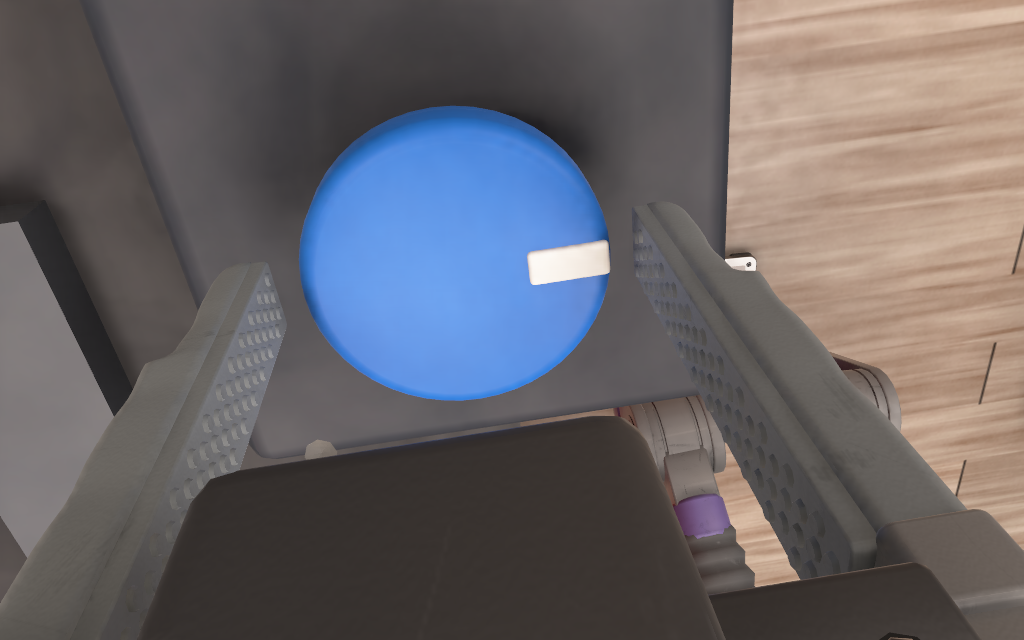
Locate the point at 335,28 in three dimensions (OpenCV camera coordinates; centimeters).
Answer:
(-4.0, -6.6, 16.7)

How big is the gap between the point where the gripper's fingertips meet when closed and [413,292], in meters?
0.013

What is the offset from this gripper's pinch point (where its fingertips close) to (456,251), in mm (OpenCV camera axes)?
(1, -2, -12)

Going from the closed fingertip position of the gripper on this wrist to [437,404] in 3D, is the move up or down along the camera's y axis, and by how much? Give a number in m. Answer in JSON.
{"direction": "down", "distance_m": 0.038}

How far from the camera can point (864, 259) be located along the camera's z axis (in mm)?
1224

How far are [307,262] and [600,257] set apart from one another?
0.062 m

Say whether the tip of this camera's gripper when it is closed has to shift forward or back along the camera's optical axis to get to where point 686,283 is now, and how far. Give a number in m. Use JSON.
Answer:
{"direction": "back", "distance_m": 0.037}

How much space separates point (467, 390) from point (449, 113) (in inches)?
2.50

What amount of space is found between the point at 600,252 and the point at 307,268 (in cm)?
6.2

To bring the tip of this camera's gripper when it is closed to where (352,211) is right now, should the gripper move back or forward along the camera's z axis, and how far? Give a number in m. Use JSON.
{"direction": "back", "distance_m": 0.018}

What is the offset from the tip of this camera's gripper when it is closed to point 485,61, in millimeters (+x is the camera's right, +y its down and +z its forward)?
(6, -49, 6)

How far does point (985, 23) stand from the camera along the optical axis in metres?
1.049

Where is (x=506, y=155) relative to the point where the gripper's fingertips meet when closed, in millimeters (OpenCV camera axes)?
(12, -20, -21)

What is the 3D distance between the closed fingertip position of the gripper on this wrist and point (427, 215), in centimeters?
1.9

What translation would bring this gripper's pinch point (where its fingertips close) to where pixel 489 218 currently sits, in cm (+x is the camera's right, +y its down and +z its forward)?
(0.8, -0.9, -1.5)

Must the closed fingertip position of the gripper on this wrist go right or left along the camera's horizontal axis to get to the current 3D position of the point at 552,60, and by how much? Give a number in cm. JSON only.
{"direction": "right", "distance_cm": 2.2}

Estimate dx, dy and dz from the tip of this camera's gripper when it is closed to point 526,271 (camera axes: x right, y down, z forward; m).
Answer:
(0.016, 0.002, -0.008)

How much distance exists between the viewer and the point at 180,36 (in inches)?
6.50

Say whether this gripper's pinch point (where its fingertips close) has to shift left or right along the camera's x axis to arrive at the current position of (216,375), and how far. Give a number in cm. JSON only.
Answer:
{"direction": "left", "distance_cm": 3.7}

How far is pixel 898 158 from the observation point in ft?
3.739
